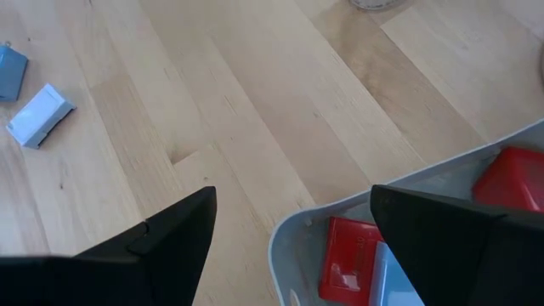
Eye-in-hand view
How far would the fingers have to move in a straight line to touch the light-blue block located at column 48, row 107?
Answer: 12 in
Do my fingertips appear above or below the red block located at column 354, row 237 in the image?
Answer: above
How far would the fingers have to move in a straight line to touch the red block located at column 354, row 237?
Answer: 4 in
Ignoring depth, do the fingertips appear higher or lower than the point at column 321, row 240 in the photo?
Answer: higher
